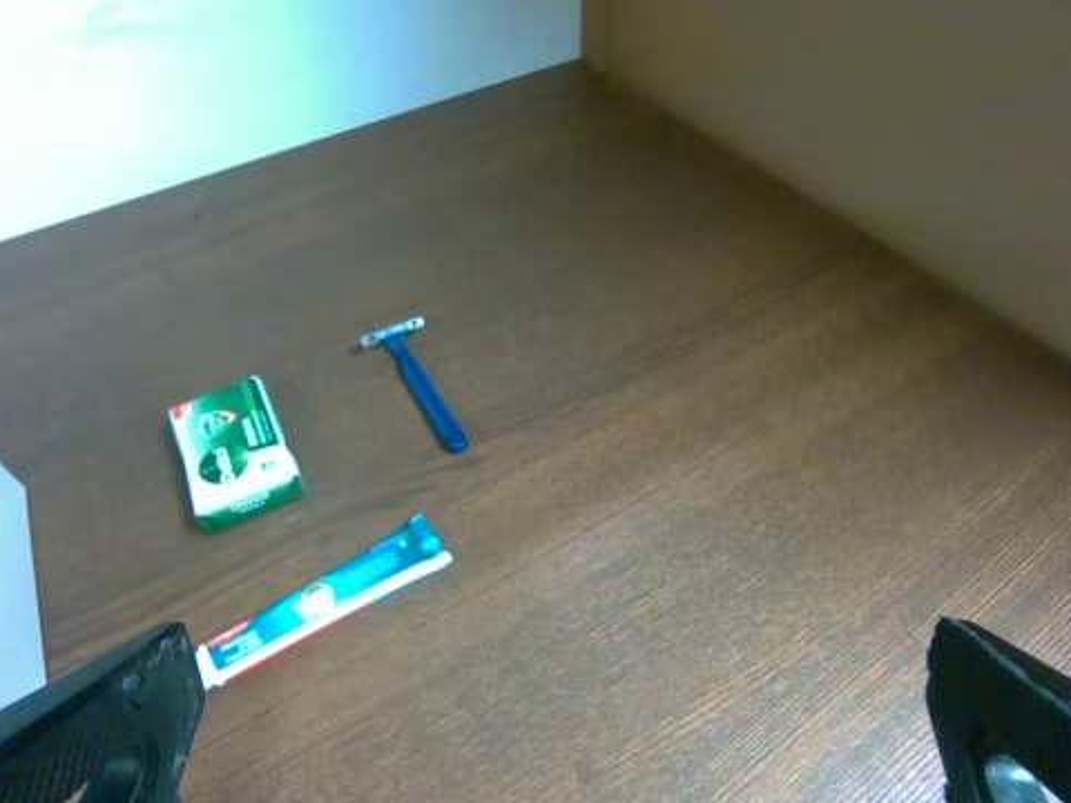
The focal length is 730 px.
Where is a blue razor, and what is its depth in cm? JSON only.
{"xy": [389, 335], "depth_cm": 50.0}
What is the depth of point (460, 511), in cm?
41.3
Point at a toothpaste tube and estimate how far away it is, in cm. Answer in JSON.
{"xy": [409, 556], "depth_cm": 38.4}
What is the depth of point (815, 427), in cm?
45.0
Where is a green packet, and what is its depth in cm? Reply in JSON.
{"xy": [242, 469], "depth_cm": 40.2}
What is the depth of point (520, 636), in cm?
36.3
